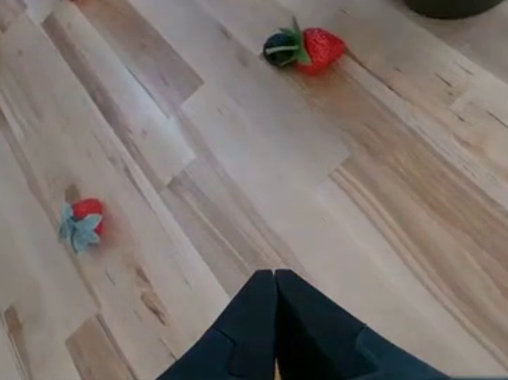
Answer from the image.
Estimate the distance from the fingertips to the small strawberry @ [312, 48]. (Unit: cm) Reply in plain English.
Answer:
Around 24.2 centimetres to the small strawberry @ [312, 48].
